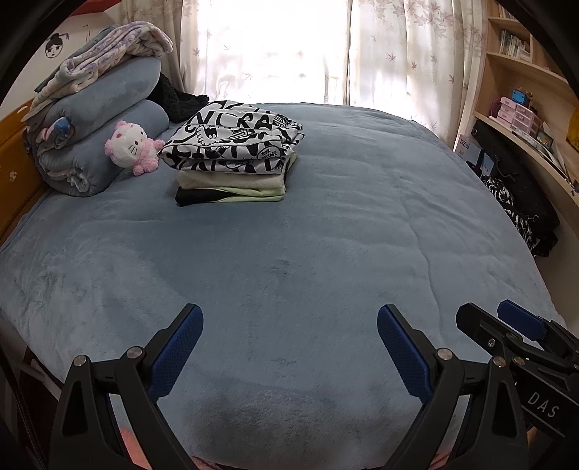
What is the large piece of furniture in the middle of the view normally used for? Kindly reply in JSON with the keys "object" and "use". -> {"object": "bed", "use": "sleeping or resting"}
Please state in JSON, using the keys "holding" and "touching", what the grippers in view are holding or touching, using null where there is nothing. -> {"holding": null, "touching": null}
How much distance separates the camera from the pink plush toy at (132, 145), in millimetres? Number only. -> 544
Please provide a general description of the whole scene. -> The photo shows a bedroom with a bed covered by a grey-blue sheet, in front of a window with light curtains. Folded bedding, a plush toy and a stack of folded fabric with a black-and-white pattern on top rest towards the far end of the bed, and wooden shelves holding various items stand on the right. Black and blue robotic gripper parts are visible in the foreground.
Need depth of the bed at (326, 253) from the camera. Measure in millimetres. Number only. -> 417
What depth does the camera see the surface at (404, 98) at, in millimetres? Number only. -> 1103
